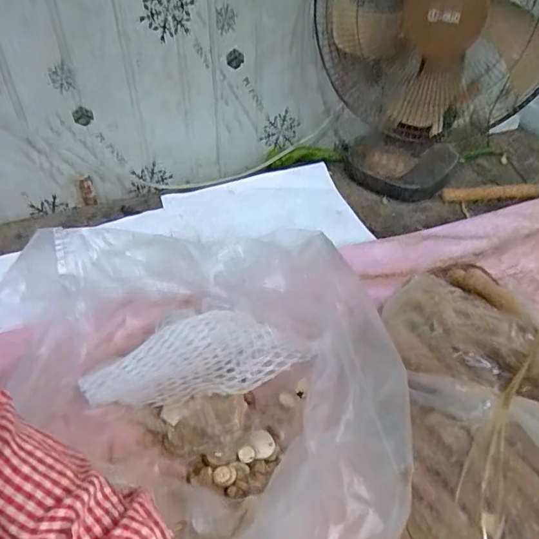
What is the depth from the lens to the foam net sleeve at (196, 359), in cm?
57.7
